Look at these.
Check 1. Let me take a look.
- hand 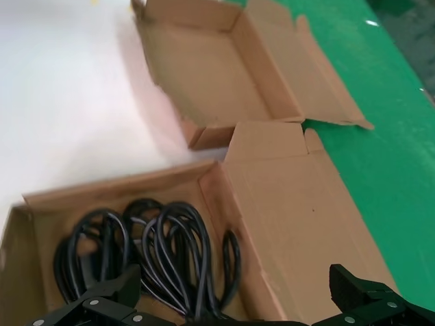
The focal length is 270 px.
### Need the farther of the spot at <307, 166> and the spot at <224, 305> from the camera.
The spot at <307, 166>

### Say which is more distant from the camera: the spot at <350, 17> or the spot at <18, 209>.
The spot at <350, 17>

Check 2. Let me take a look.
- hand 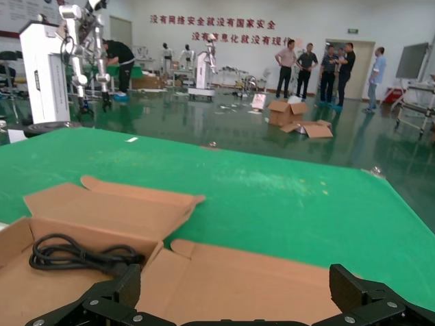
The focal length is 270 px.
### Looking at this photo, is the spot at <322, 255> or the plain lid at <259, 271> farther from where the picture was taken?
The spot at <322, 255>

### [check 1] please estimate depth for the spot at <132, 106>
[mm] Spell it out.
Three hundred forty-seven millimetres

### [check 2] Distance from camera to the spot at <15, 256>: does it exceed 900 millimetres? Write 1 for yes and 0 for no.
0

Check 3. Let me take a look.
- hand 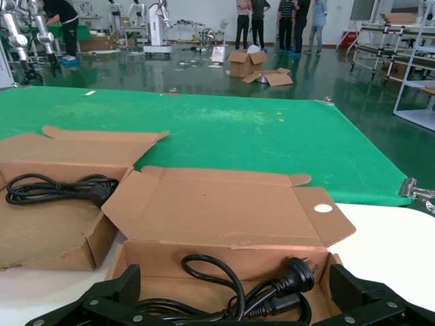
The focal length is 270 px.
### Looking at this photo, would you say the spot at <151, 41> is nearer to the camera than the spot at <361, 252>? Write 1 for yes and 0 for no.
0

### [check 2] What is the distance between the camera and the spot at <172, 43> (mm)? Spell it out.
Six thousand twenty-nine millimetres

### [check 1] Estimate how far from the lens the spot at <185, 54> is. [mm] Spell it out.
Four hundred twenty-nine millimetres

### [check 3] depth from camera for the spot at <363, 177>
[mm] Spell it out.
Five hundred seven millimetres

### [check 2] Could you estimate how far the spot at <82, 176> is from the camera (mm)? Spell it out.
Six hundred thirty-four millimetres

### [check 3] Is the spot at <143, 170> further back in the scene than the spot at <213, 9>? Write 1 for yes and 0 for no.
0

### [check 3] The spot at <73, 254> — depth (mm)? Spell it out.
Three hundred one millimetres

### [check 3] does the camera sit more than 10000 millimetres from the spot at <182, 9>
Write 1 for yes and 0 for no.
0

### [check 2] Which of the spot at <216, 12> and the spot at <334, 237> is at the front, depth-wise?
The spot at <334, 237>

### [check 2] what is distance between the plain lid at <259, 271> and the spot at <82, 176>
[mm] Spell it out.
Four hundred sixty-seven millimetres

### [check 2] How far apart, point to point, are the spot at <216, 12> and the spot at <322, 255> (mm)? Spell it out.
Six thousand three hundred fifty-nine millimetres

